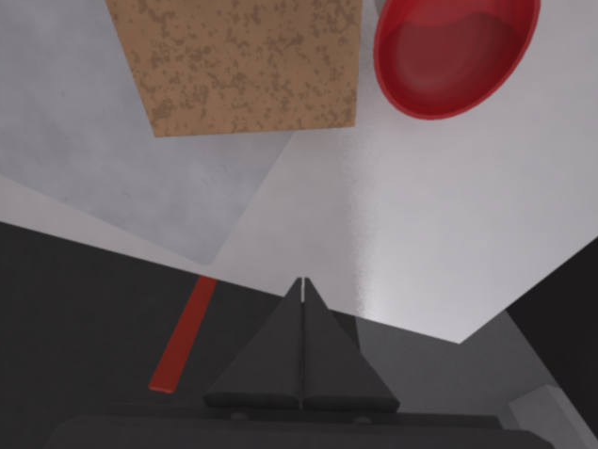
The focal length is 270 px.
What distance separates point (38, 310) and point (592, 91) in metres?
0.738

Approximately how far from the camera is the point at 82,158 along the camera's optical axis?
224 millimetres

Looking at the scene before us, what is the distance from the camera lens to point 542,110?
0.191m

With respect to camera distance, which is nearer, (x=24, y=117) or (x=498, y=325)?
(x=24, y=117)

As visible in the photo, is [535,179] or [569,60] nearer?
[569,60]

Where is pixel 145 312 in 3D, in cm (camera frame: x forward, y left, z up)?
(51.3, 29.4, -17.0)

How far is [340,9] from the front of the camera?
4.68 inches

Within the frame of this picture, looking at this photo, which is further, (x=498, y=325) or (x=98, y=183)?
(x=498, y=325)

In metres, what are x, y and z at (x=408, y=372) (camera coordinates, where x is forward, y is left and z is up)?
(2.197, -0.897, -1.213)

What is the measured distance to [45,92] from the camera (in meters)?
0.195

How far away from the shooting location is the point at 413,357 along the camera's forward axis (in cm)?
206.6

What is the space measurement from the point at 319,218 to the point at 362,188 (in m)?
0.048

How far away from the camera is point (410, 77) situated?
7.02 inches

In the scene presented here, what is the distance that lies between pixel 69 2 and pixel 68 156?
0.366 ft

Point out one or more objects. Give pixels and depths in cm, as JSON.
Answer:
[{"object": "bowl", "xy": [449, 52], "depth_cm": 17.0}, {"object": "box", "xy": [242, 62], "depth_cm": 13.2}]

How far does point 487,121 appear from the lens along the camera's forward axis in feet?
0.646

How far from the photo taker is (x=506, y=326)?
5.919 feet

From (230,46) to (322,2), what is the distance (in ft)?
0.151
